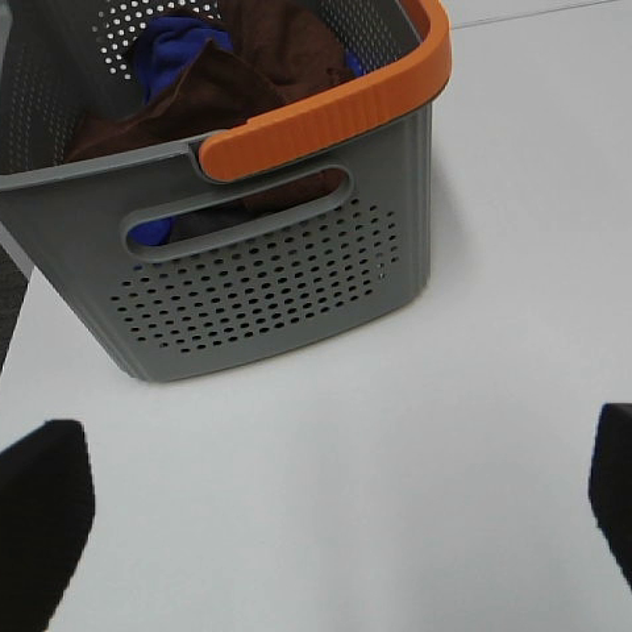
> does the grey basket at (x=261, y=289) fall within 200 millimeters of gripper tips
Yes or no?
No
